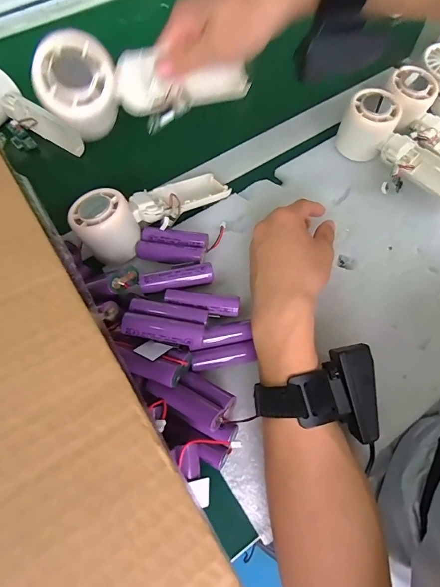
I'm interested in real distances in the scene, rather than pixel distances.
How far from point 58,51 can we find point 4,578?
0.31m

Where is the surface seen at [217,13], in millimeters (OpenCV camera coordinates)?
(-2, -210, 264)

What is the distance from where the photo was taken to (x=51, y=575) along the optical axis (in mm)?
131

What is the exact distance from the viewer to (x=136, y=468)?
15.2cm

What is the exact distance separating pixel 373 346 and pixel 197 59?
0.951 ft

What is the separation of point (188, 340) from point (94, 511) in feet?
0.48

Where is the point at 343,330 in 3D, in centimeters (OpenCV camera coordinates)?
(11.7, 3.5, 33.3)

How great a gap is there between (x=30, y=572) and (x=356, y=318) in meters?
0.30

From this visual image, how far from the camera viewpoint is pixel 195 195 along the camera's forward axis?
395 millimetres

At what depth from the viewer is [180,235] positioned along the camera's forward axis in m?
0.35

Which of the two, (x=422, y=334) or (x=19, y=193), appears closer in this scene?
(x=19, y=193)

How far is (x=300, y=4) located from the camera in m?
0.26

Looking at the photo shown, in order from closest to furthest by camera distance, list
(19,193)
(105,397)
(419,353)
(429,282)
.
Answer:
(105,397) < (19,193) < (419,353) < (429,282)

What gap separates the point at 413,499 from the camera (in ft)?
1.13

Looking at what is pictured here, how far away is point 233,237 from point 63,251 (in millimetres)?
199

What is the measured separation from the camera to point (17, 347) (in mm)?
169

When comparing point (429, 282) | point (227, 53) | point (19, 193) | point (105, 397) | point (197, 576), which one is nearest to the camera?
point (197, 576)

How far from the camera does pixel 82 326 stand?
17.9 centimetres

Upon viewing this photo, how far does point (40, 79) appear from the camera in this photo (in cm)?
25.6

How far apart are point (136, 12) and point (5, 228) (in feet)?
1.79

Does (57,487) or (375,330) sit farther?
(375,330)

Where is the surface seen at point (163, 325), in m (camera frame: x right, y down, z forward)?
(-0.045, 0.026, 0.283)

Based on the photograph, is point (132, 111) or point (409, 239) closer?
point (132, 111)
